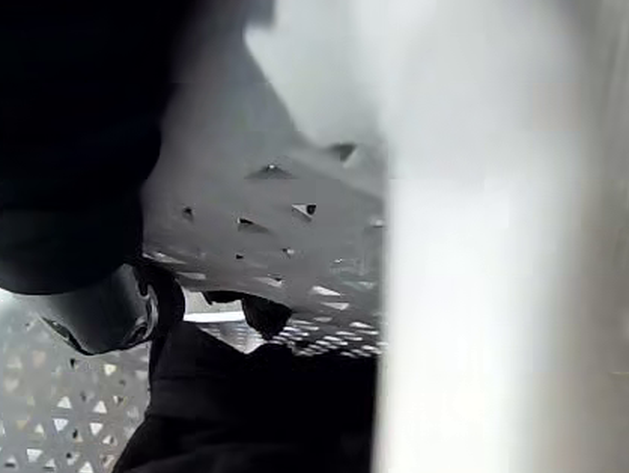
Say the depth of point column 229, row 163.
(A) 3.6 centimetres
(B) 7.2 centimetres
(C) 28.7 centimetres
(D) 14.3 centimetres

(B)

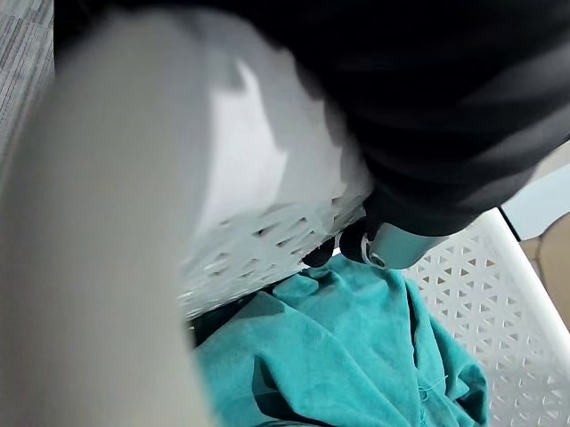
Say the depth of point column 193, row 198.
(A) 2.8 centimetres
(B) 13.3 centimetres
(C) 7.9 centimetres
(D) 4.7 centimetres

(D)

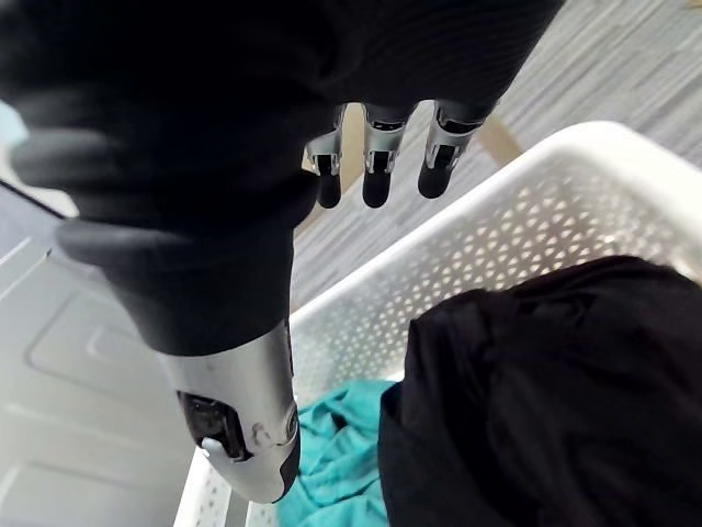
Say the depth of the black garment seen at column 547, row 384.
(A) 19.4 centimetres
(B) 34.6 centimetres
(C) 61.5 centimetres

(A)

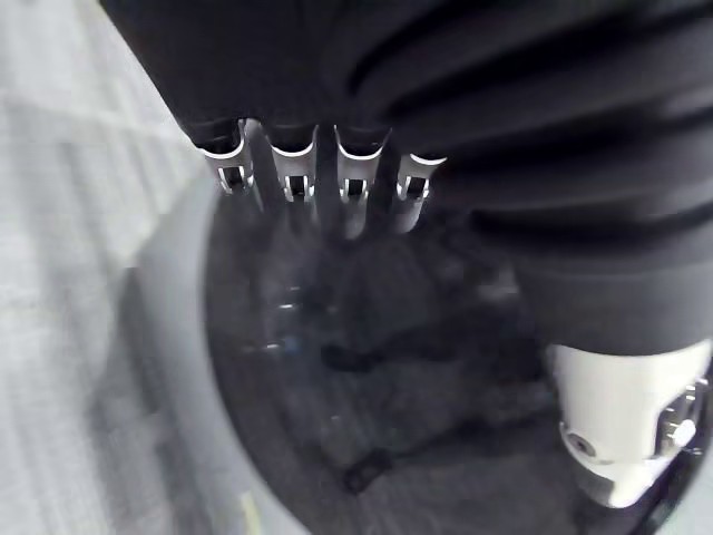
Say the depth of point column 549, row 348.
(A) 13.3 centimetres
(B) 9.1 centimetres
(C) 19.5 centimetres
(D) 28.6 centimetres

(B)

